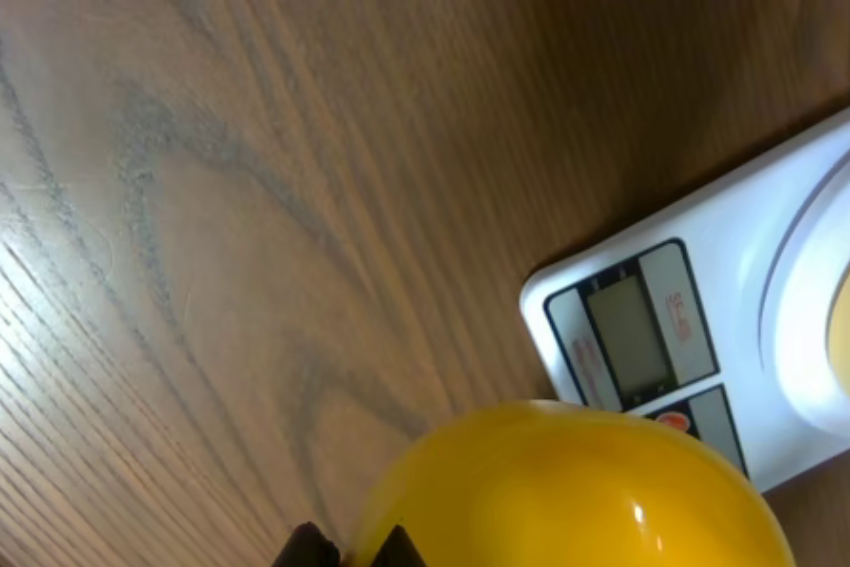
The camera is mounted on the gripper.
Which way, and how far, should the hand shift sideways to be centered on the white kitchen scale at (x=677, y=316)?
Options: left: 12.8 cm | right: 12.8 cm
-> right: 12.8 cm
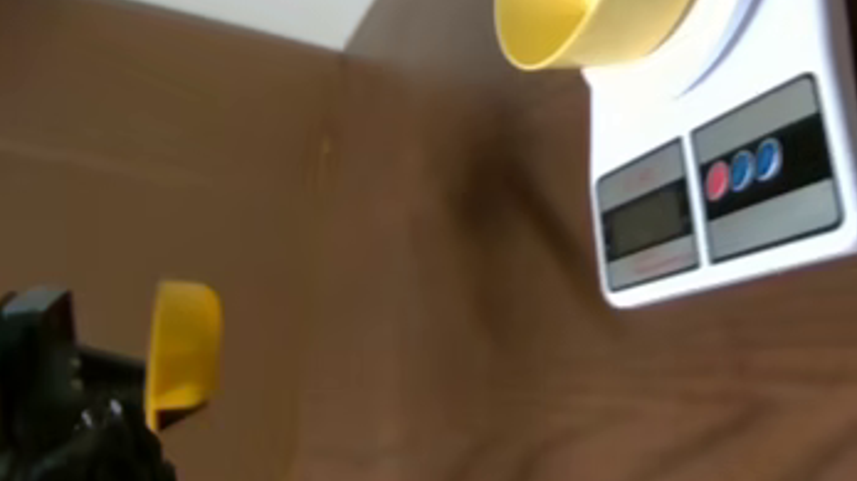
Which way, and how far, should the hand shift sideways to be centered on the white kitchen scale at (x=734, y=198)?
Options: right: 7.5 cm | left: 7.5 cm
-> right: 7.5 cm
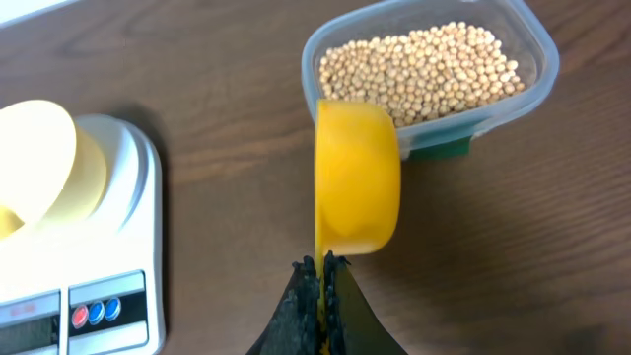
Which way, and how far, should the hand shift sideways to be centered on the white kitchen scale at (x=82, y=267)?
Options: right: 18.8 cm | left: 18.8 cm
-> left: 18.8 cm
